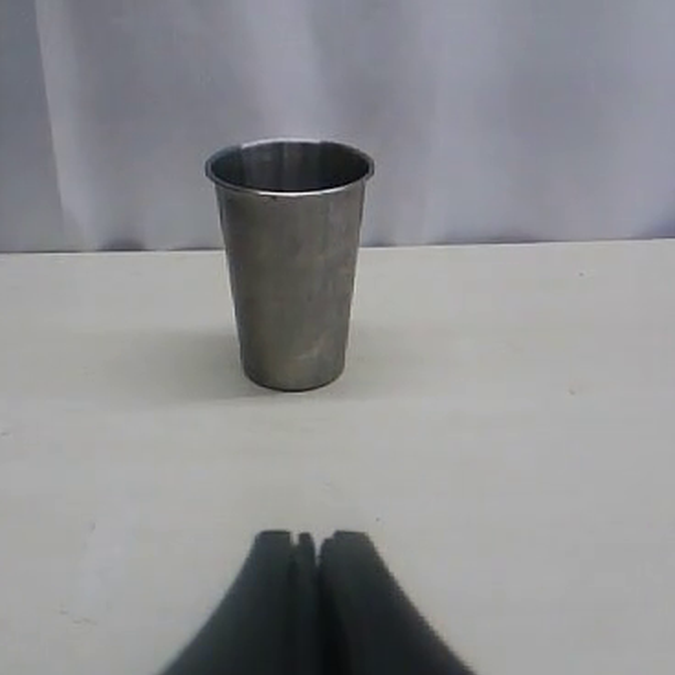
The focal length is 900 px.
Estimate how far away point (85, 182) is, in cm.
65.7
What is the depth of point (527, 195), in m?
0.685
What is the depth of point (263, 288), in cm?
48.3
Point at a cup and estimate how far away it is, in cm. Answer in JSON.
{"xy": [290, 266], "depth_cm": 47.1}
